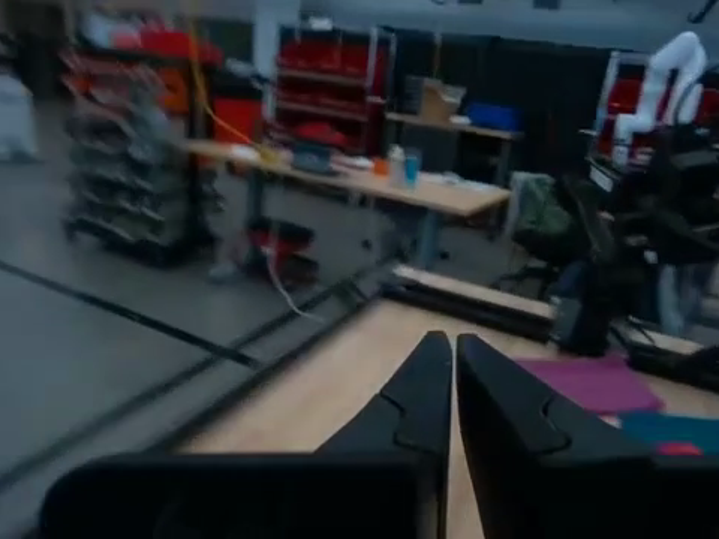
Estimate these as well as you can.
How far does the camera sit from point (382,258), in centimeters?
about 383.6 cm
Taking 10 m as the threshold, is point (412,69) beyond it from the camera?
no
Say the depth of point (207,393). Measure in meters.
about 2.067 m
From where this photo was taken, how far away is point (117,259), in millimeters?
about 3321 mm
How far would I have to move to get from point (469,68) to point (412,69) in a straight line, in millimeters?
about 586 mm
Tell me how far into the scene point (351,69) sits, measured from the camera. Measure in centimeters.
about 508.1 cm
